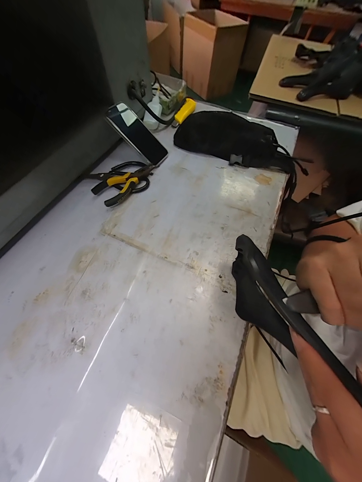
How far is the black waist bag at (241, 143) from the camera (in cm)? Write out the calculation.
Edges: (177, 128), (295, 160)
Real size across the line of sight ≈ 33.9 cm
Apparent size = √((295 - 177)² + (160 - 128)²) = 122 px
Focal length ≈ 170 px
Distance from the camera = focal length · real size / apparent size = 170 · 33.9 / 122 = 47.2 cm
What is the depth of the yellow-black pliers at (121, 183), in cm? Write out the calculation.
Edges: (91, 189), (155, 168)
Real size across the line of sight ≈ 16.2 cm
Apparent size = √((155 - 91)² + (189 - 168)²) = 67 px
Distance from the camera = focal length · real size / apparent size = 170 · 16.2 / 67 = 41.1 cm
